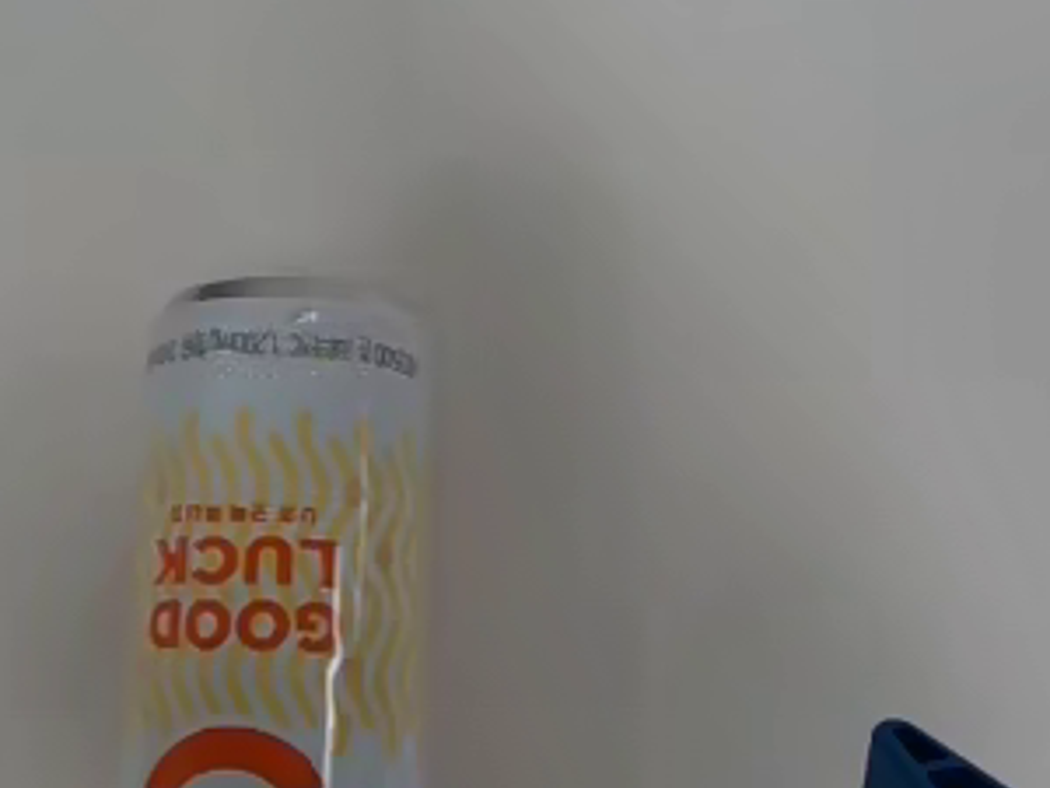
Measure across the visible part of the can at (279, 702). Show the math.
Physical size ≈ 4.8 cm
Edge pixels: (129, 701), (416, 703)
Apparent size = √((416 − 129)² + (703 − 701)²) = 287 px
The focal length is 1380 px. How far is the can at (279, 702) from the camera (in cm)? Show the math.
Distance = focal length × physical size / apparent size = 1380 × 4.8 / 287 = 23.1 cm
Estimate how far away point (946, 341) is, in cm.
26.6
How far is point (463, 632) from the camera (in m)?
0.267
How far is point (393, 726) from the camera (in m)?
0.226
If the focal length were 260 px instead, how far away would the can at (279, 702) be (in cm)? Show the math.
Distance = focal length × physical size / apparent size = 260 × 4.8 / 287 = 4.3 cm
